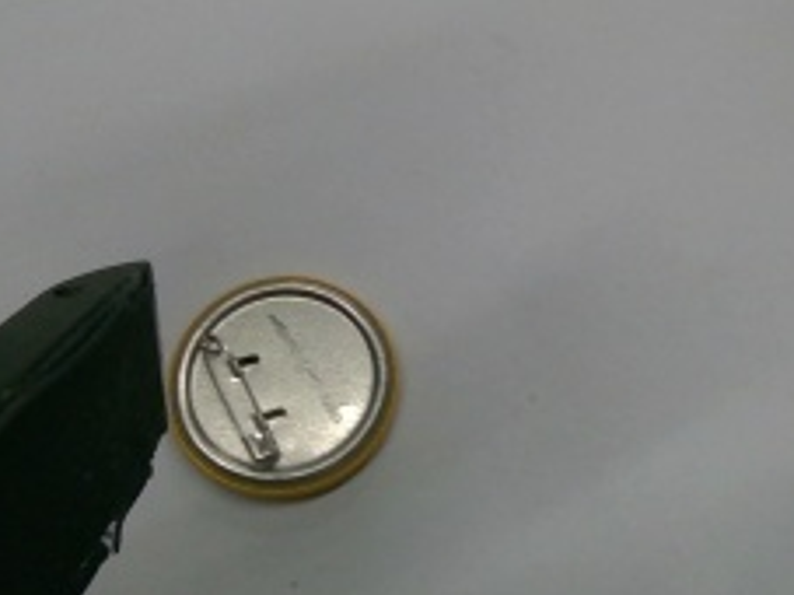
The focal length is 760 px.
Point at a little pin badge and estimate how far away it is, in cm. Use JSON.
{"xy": [285, 386], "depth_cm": 14.7}
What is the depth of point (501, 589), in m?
0.14
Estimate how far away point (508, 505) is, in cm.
14.3
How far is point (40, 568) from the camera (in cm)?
6.5
